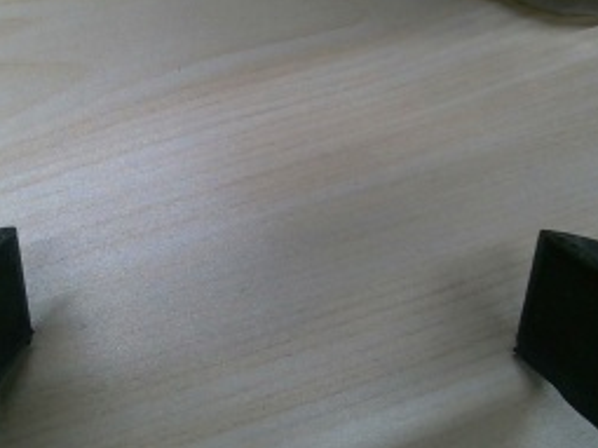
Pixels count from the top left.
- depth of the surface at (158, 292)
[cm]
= 10.1
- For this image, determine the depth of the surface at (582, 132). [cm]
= 13.1
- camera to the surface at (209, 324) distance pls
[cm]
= 9.9
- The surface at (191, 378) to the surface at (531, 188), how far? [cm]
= 8.6
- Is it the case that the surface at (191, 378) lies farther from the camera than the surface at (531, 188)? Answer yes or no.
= no
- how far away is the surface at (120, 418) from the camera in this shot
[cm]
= 9.0
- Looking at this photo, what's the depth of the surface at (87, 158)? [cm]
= 11.1
